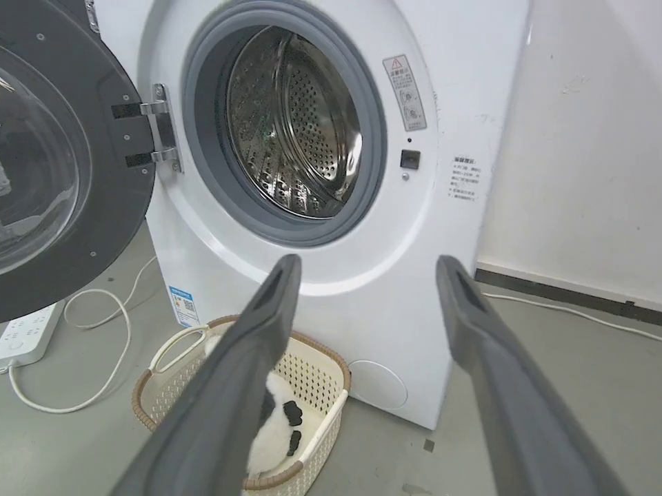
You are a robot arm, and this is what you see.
Q: Need depth of the metal hinge at pixel 165,131 from the camera. (in cm)
A: 56.4 cm.
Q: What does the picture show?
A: A gripper is in front of an open white front-loading washing machine, with a basket holding a black and white soft item on the grey floor.
Q: In this image, which is closer: the white wall at pixel 642,138 or the white power strip at pixel 28,337?
A: The white wall is in front.
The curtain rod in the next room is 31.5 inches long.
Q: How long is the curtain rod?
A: 31.5 inches
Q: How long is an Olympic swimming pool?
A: 50 metres
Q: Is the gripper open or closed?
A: The gripper is open.
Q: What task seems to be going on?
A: Loading or unloading laundry
